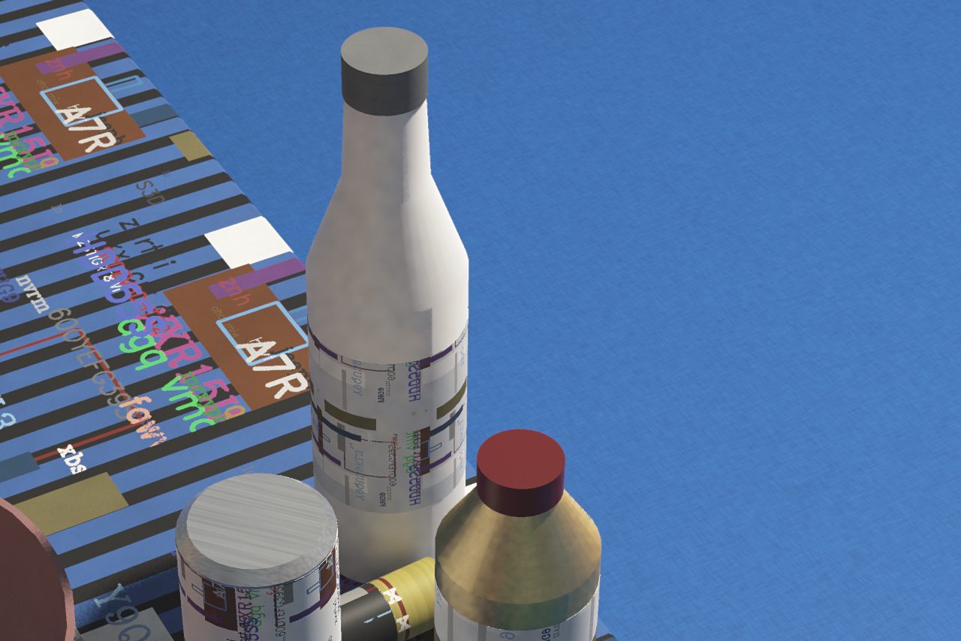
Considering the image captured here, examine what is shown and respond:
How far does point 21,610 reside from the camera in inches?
35.39

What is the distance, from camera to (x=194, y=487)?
3.270 feet

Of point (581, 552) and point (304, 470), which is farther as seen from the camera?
point (304, 470)

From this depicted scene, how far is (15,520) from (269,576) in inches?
6.59

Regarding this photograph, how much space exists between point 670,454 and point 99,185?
1.040m

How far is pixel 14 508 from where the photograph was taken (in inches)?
35.66

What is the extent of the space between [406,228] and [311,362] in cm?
7.9

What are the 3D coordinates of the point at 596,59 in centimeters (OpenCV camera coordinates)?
(12.5, -28.1, 260.6)

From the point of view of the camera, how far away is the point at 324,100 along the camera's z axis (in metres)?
2.539

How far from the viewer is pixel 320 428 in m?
0.920

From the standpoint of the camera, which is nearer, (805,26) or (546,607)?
(546,607)

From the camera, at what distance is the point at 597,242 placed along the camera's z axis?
235.5cm

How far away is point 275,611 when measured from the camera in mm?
781

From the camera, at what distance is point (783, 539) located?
2.041 m

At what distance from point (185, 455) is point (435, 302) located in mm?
187

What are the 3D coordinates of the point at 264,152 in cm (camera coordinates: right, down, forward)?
(-22.0, -17.1, 246.4)
